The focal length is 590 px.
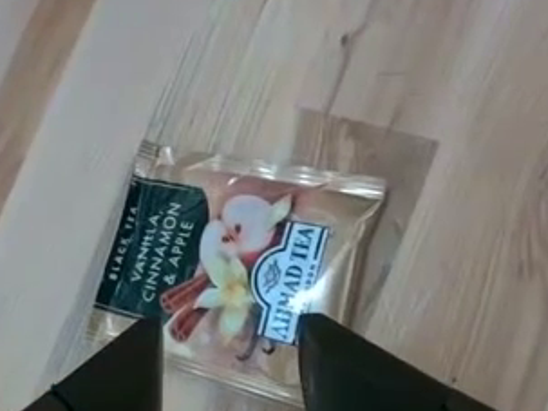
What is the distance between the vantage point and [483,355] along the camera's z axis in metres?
0.148

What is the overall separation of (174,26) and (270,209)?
76 mm

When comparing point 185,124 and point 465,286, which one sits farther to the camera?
point 185,124

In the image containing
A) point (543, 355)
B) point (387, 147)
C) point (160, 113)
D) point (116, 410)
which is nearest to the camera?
point (116, 410)

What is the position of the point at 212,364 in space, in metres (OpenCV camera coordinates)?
(-0.017, 0.044, 0.159)

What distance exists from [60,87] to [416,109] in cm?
12.2

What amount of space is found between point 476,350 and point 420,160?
5.1 centimetres

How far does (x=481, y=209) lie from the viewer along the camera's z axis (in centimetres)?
15.8

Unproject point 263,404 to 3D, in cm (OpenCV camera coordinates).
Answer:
(-0.3, 5.4, 15.7)

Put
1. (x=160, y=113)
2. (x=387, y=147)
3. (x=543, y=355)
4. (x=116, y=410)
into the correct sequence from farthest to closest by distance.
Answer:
(x=160, y=113) > (x=387, y=147) > (x=543, y=355) > (x=116, y=410)

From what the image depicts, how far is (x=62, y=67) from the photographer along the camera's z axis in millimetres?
208

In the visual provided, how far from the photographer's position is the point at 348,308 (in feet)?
0.514

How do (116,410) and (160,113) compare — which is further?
(160,113)

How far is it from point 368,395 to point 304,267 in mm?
84

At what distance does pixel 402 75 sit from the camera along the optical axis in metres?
0.173

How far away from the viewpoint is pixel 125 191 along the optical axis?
0.187 m

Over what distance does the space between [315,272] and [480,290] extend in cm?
4.0

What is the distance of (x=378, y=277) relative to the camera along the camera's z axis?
0.159 meters

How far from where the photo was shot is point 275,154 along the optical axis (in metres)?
0.176

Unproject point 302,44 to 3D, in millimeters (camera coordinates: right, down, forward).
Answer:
(8, -48, 184)

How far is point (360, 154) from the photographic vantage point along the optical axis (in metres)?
0.170

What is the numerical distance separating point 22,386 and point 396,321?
0.118 metres

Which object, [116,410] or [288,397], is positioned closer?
[116,410]
